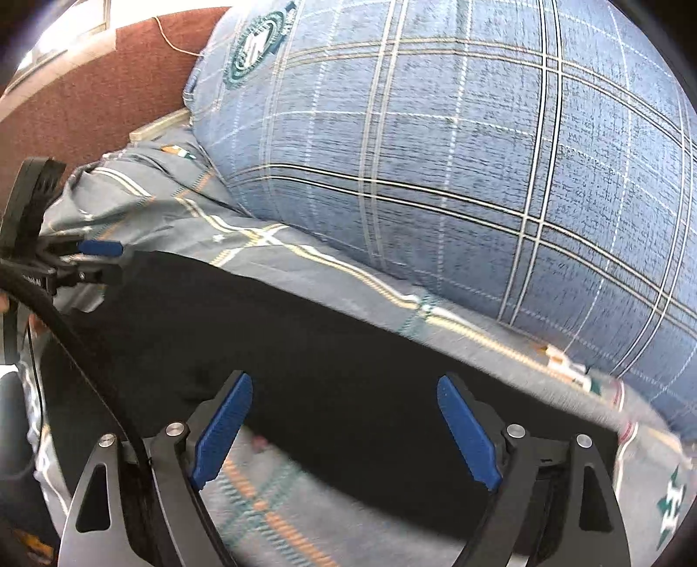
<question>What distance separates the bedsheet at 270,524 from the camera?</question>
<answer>102 mm</answer>
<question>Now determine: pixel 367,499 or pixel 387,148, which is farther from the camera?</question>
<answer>pixel 387,148</answer>
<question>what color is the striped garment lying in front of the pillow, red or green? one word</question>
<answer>Black</answer>
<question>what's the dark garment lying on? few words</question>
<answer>a grey patterned bedsheet</answer>
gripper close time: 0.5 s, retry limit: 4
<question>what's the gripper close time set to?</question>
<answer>The gripper close time is 0.5 s.</answer>
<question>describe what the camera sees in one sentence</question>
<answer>A gripper with blue-padded fingers is over a black garment on a grey patterned bedsheet, with a blue plaid pillow behind it and another gripper at the left.</answer>
